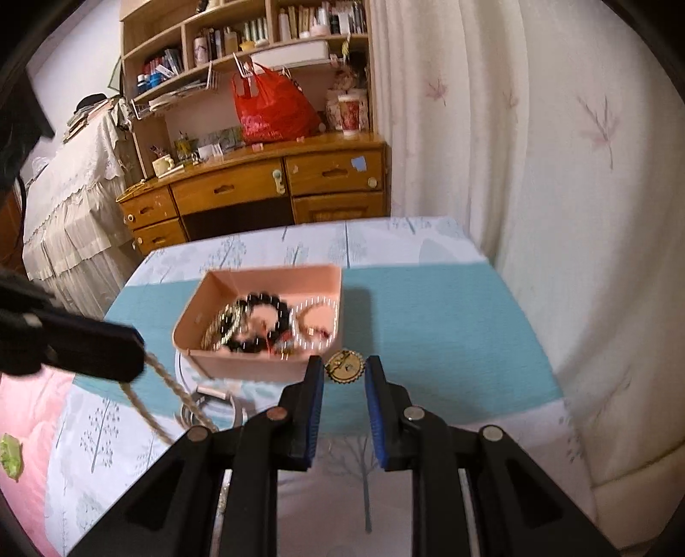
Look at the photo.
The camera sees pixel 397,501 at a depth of 0.150 metres.
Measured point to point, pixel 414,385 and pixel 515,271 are 0.203 metres apart.
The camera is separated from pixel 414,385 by 0.225 metres.
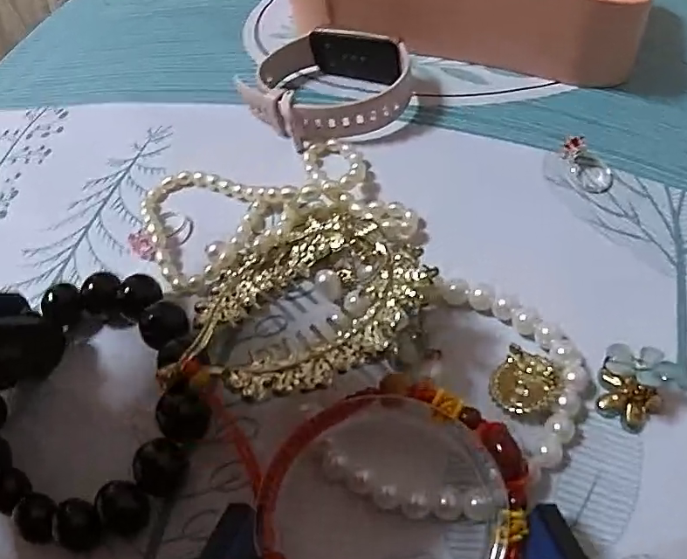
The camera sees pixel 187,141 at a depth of 0.214 metres.
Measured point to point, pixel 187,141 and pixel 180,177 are 0.026 metres apart.
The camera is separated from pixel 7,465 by 0.129 metres.
